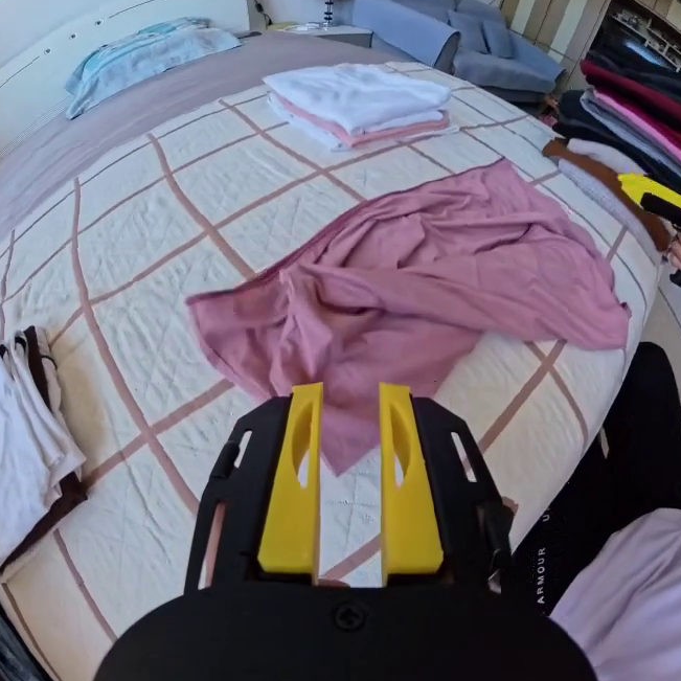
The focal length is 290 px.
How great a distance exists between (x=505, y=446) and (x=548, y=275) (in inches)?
9.93

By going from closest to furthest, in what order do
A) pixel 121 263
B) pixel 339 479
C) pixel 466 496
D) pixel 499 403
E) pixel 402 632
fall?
pixel 402 632
pixel 466 496
pixel 339 479
pixel 499 403
pixel 121 263

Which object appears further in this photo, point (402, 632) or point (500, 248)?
point (500, 248)

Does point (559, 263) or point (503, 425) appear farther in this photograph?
point (559, 263)

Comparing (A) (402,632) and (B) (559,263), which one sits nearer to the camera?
(A) (402,632)

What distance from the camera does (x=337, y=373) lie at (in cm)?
27.9

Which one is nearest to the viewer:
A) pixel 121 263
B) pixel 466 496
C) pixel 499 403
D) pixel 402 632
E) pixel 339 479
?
pixel 402 632

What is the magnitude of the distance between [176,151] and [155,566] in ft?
2.15

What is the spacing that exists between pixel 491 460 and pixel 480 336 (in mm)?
130

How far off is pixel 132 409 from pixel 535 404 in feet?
1.39

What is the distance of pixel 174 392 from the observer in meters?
0.26

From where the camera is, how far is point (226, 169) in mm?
420

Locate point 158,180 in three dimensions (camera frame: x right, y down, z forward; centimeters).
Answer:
(-30.5, -28.8, 41.5)

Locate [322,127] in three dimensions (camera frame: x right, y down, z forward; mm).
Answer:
(-28, -363, 432)

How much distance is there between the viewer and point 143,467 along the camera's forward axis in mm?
223

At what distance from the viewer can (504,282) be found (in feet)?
1.09

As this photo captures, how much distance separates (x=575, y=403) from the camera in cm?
27.8

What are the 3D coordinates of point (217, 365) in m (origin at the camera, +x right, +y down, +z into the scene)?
(-0.119, 0.022, 0.269)

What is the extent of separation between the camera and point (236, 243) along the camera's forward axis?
344mm

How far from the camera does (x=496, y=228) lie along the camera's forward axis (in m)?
0.38

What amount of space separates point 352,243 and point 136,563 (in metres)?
0.41

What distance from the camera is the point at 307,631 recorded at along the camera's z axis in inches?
1.38

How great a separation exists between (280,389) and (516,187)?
1.750 ft
